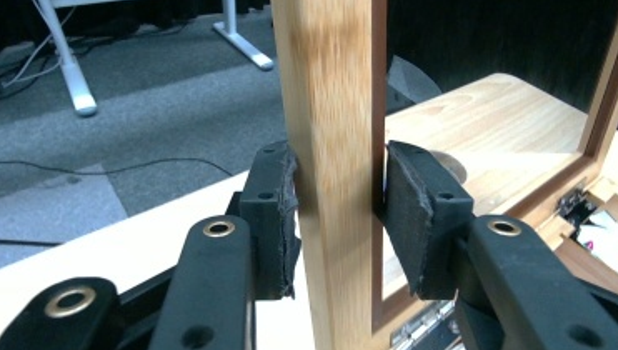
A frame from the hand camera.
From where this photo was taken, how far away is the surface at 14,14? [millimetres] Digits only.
1526
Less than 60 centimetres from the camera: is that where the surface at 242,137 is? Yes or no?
No.
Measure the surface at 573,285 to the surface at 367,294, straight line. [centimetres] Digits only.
6.1
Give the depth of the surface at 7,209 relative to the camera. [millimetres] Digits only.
1028
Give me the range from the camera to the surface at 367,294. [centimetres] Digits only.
11.0
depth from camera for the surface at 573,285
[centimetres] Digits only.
5.7
